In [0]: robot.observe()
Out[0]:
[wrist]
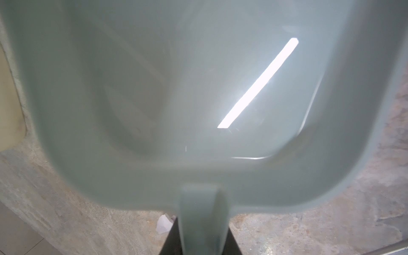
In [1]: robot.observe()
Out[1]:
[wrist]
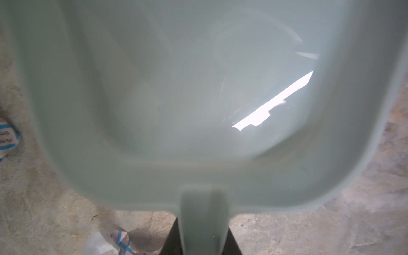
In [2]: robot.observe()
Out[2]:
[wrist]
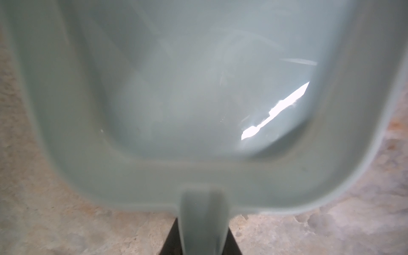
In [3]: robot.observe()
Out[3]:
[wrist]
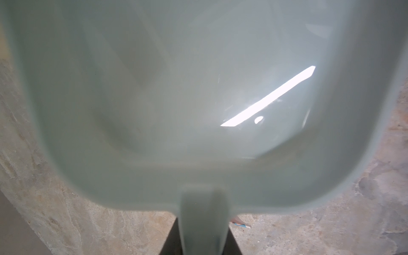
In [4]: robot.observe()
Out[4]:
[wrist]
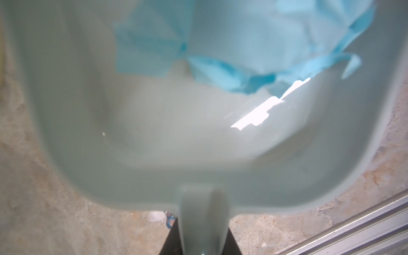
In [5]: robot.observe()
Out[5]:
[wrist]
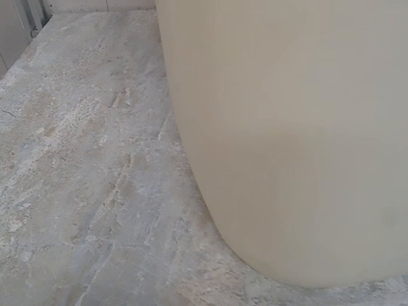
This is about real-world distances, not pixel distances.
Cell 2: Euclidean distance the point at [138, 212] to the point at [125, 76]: 7.9 centimetres.
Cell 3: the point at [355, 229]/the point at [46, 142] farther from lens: The point at [46, 142].
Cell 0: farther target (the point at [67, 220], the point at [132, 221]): The point at [67, 220].
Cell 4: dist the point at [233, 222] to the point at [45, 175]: 29.4 centimetres.
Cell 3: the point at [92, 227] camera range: 24.5 centimetres.
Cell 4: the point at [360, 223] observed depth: 18.9 centimetres.
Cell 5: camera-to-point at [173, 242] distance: 20.7 centimetres.
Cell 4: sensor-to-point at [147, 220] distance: 22.1 centimetres.
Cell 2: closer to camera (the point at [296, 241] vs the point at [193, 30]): The point at [193, 30].
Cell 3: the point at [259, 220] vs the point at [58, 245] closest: The point at [259, 220].
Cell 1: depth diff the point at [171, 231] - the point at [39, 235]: -8.3 centimetres.
